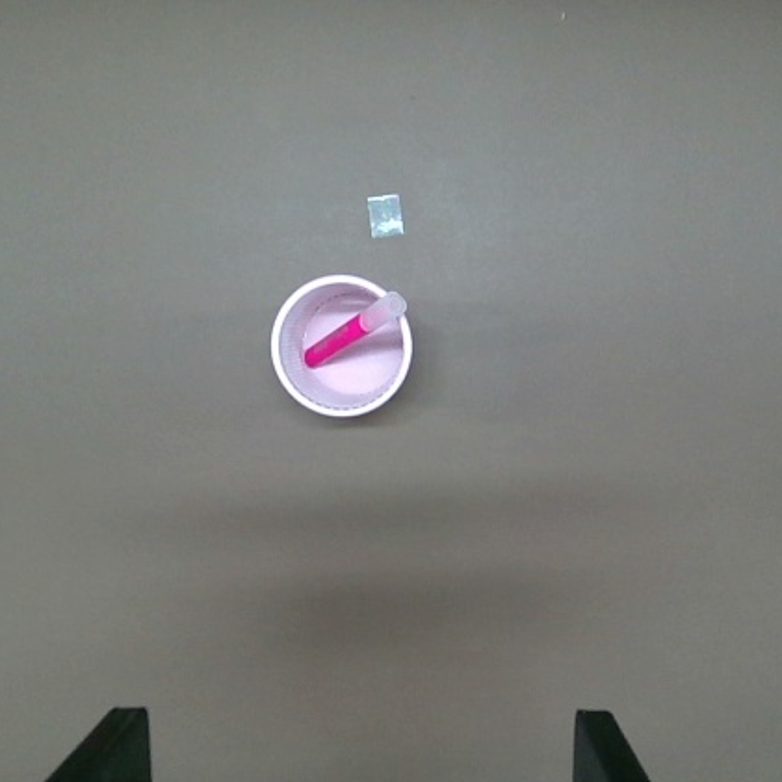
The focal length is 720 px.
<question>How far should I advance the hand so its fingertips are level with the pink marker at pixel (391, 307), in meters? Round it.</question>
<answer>About 0.30 meters</answer>
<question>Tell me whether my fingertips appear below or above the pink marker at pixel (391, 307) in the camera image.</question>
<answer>Below</answer>
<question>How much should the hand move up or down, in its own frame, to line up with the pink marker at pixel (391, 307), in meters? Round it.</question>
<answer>0.13 meters up</answer>
